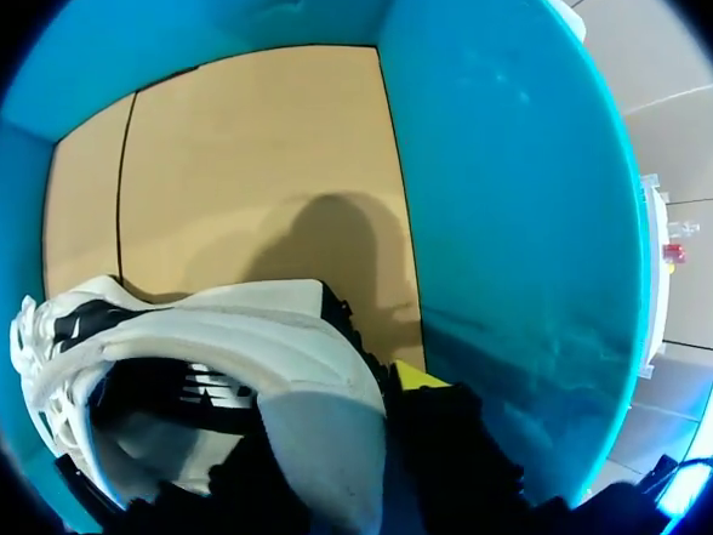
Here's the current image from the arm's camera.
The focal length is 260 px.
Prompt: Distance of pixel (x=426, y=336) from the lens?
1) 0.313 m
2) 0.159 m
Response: 2

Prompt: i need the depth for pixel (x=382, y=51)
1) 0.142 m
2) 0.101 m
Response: 1

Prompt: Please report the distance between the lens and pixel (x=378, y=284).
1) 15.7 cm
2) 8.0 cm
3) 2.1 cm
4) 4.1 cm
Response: 1

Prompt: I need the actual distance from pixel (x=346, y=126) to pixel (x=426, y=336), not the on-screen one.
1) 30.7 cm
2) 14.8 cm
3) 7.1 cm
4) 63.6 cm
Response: 2

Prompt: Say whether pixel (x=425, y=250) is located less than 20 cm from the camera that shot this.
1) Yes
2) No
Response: 1

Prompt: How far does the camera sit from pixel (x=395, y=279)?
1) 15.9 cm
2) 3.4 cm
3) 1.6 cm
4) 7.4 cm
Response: 1

